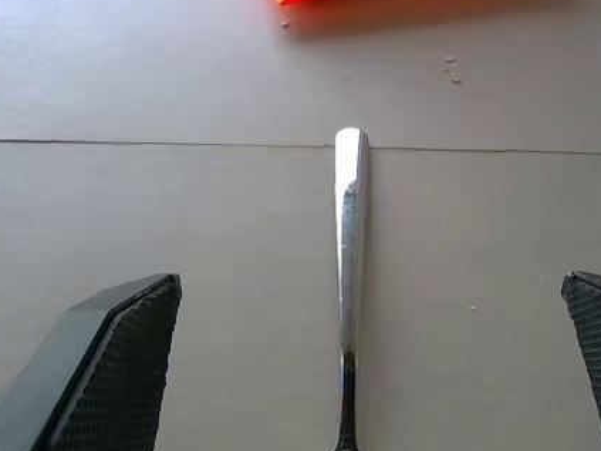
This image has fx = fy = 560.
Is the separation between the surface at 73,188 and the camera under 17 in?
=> Yes.
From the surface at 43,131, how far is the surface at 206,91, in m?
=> 0.066 m.
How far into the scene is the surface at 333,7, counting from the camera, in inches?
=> 10.6 in.
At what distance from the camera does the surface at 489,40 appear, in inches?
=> 9.9 in.
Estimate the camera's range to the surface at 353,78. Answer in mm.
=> 238 mm.
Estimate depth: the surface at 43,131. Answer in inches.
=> 8.9 in.
